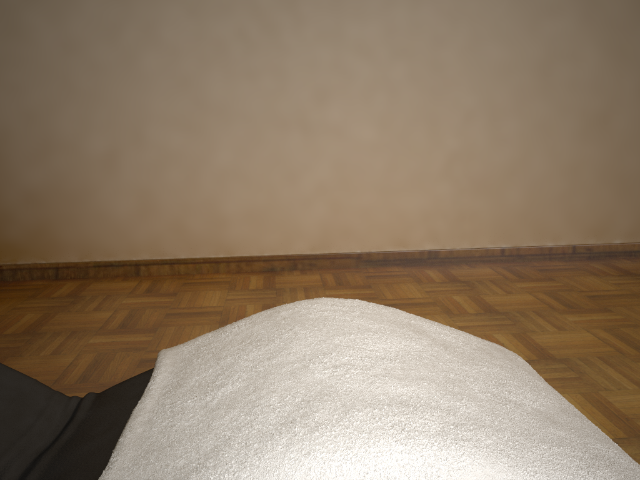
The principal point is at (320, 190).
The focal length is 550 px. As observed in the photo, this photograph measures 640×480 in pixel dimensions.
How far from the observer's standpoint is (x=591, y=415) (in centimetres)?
166

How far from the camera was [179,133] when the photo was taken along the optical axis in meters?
3.22

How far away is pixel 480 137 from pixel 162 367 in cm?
276

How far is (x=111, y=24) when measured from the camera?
3.12 m

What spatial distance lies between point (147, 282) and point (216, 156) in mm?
823

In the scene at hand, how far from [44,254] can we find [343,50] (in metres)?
2.12

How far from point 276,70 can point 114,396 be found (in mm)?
2419

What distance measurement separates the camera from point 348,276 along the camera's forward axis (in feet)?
10.6

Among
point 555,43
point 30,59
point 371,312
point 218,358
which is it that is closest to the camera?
point 218,358

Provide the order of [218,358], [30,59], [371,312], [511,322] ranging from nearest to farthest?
[218,358] → [371,312] → [511,322] → [30,59]

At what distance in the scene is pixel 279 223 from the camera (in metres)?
3.34

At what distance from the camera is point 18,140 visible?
315 cm

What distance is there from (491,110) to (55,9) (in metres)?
2.60

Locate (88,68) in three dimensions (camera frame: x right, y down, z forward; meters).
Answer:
(-1.32, -0.69, 3.14)

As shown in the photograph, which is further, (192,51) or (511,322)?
(192,51)

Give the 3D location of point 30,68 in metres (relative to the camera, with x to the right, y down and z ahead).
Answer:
(-1.63, -0.69, 3.11)

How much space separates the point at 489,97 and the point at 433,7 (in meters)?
0.64

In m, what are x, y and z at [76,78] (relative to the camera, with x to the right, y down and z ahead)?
(-1.38, -0.64, 3.14)

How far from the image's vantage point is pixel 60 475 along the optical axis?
0.85 meters

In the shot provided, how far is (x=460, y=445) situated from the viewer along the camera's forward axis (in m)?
0.67

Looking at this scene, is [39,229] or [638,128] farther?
[638,128]

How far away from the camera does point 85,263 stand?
326 centimetres
